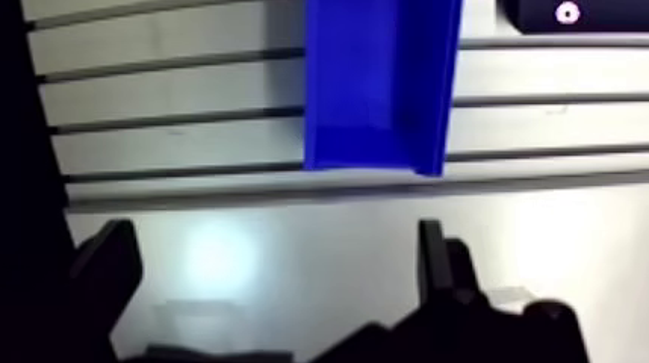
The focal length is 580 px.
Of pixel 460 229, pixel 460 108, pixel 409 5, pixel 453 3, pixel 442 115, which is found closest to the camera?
pixel 453 3

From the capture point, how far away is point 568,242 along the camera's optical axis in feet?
1.69

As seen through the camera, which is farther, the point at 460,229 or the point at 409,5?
the point at 460,229

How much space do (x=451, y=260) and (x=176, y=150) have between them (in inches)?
15.53

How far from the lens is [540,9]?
42.0cm

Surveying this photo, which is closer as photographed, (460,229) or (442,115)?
(442,115)

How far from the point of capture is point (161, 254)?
539 mm

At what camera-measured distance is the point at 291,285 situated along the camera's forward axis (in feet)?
1.80

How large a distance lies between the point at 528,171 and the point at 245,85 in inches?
10.13

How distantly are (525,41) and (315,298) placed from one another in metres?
0.31

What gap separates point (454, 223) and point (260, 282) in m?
0.19

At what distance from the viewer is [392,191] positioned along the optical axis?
50.4cm

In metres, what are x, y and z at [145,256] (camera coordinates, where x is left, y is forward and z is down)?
(0.173, 0.541, 0.072)

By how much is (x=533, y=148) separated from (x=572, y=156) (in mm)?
39

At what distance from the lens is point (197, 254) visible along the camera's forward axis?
0.54 metres

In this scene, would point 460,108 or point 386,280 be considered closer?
point 460,108

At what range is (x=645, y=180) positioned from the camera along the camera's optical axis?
1.586 ft

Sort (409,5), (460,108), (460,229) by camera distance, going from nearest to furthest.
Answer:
(409,5) → (460,108) → (460,229)

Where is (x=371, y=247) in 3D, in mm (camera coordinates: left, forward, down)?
(-42, 524, 60)

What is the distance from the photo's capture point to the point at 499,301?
54.4 cm

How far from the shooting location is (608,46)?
1.434ft

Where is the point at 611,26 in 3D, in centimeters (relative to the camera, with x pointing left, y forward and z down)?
(-23.2, 41.8, -12.6)

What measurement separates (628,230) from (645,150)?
8.1cm
